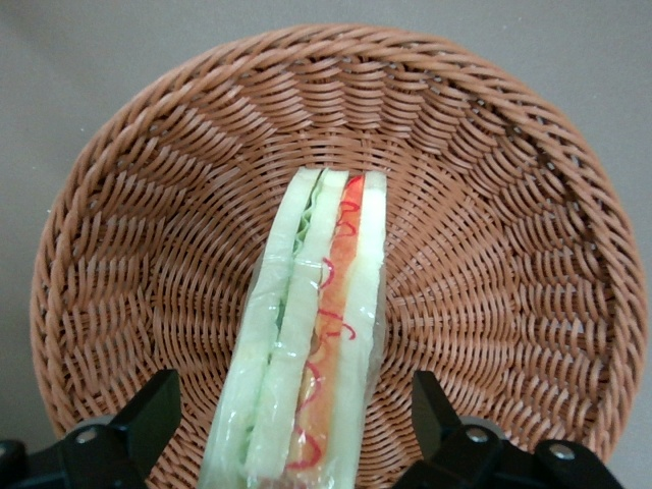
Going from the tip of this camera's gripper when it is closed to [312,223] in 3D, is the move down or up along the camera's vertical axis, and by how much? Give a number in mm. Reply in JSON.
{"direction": "up", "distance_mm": 64}

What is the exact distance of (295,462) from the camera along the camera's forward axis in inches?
4.76

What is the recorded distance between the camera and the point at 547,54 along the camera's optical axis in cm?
22.0

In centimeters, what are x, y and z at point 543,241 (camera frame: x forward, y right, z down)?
(20.4, 11.2, -0.4)

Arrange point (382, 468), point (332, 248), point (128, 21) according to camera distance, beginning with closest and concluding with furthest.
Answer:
1. point (332, 248)
2. point (128, 21)
3. point (382, 468)

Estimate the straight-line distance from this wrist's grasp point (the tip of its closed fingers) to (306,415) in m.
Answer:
0.036

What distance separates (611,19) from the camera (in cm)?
21.7

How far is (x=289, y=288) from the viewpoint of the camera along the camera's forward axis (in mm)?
155

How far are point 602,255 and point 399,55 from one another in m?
0.128

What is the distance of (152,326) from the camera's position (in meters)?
0.235

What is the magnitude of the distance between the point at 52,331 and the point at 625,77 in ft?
1.086

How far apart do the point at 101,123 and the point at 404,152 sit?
17.3 cm

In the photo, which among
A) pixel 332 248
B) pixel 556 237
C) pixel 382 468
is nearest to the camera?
pixel 332 248

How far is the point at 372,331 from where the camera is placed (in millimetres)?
150

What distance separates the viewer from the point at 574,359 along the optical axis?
20.4 cm

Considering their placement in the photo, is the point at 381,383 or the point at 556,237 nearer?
the point at 556,237

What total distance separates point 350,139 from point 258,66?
64mm

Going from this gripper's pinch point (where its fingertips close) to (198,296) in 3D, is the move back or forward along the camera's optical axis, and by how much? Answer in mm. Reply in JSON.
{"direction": "forward", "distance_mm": 65}

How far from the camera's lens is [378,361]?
0.500ft

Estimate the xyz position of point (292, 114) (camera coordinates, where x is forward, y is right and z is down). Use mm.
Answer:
(203, -19, -70)

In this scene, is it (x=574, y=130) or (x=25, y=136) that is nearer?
(x=574, y=130)

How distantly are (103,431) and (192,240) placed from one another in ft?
0.434

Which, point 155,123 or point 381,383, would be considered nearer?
point 155,123

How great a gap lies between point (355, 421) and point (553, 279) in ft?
0.457

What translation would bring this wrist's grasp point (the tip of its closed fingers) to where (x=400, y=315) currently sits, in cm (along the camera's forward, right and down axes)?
(6.7, 5.4, -1.4)

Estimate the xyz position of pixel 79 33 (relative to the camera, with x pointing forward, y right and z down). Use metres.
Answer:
(0.217, -0.138, -0.120)

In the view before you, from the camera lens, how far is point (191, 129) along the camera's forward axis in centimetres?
18.9
